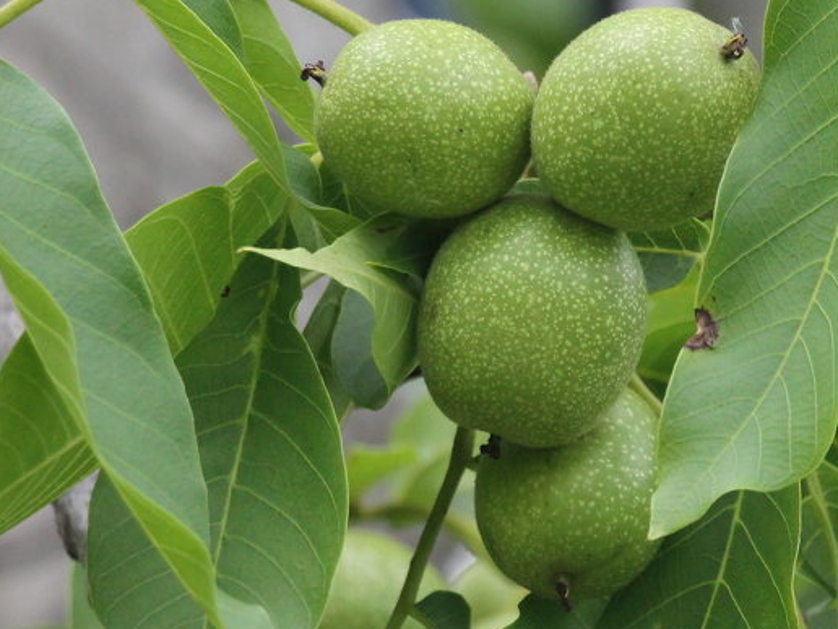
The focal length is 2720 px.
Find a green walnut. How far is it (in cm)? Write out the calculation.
Pixel: (530, 322)
Edge pixels: (494, 434), (564, 210)
Span in the image = √((564 − 494)² + (434 − 210)²) = 235 px
Physical span ≈ 4.5 cm
Depth = focal length × physical span / span in the image = 2720 × 4.5 / 235 = 52.1 cm
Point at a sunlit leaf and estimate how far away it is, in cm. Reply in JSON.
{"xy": [799, 231], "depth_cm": 49.8}
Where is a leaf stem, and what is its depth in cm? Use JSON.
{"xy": [398, 611], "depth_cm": 54.0}
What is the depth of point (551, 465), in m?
0.536
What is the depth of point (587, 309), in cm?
51.9
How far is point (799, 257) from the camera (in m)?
0.498
